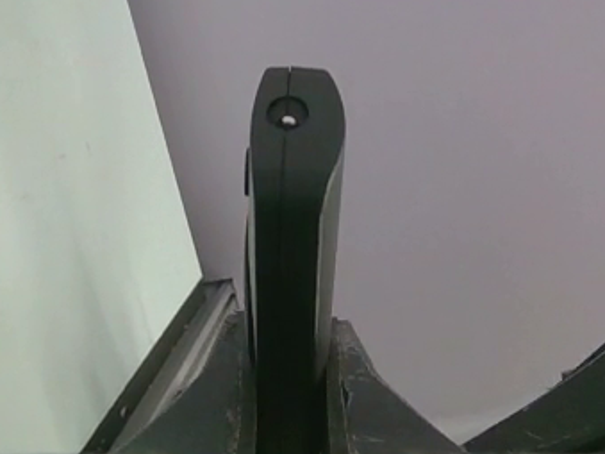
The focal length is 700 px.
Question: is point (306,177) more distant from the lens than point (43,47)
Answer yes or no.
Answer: No

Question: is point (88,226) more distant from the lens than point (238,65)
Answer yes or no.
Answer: No

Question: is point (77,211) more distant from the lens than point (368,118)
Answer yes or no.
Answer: No

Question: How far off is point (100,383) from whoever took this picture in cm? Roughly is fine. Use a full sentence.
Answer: The distance between the lens and point (100,383) is 49 centimetres.

